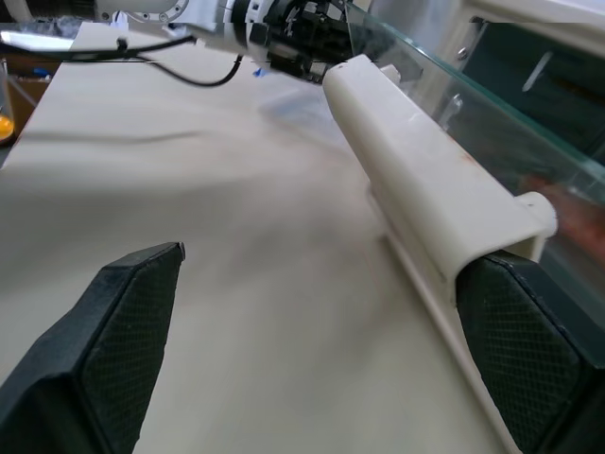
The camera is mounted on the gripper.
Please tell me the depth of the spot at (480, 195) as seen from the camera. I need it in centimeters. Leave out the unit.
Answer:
9.4
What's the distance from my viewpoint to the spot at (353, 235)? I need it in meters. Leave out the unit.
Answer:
0.319
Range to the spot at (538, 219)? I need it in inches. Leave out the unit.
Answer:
3.3
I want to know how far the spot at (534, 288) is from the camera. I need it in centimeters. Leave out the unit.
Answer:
6.6
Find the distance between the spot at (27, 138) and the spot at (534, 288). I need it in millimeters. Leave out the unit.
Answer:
362
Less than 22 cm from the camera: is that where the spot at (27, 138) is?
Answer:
No
